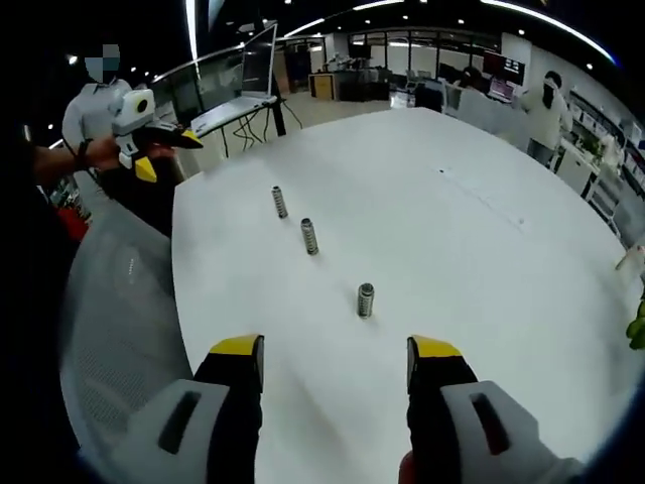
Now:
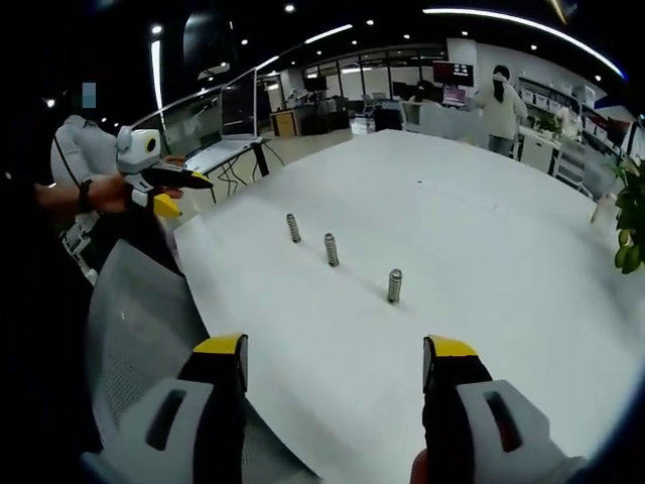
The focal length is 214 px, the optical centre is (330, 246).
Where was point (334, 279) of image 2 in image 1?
[308, 270]
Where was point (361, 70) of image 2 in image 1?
[409, 45]
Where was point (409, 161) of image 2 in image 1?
[437, 146]
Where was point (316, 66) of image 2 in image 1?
[364, 34]
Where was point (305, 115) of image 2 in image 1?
[345, 80]
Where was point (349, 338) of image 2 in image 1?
[301, 343]
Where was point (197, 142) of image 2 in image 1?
[231, 94]
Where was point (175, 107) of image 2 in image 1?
[211, 59]
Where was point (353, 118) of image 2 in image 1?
[394, 91]
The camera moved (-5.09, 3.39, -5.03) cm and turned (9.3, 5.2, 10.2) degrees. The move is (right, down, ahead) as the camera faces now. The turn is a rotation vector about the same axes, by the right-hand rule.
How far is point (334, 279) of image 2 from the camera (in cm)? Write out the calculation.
In image 1: (308, 270)
Lens distortion: small
Corrected for the turn = (308, 270) rotated by (-9.3, -5.2, -10.2) degrees = (295, 312)
Parallax in x = 295 - 334 = -39 px
Pixels from centre = 295 - 330 = -35 px
Depth = (focal length * move right - pixels from centre * move ahead) / parallax = (214 * (-5.09) - (-35) * (-5.03)) / (-39) = (-1089.26 - 176.05) / (-39) = -1265.31 / (-39) = 32.4 cm
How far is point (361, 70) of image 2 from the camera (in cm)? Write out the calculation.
In image 1: (409, 45)
Lens distortion: too large to triangulate
Depth ≈ 432.4 cm
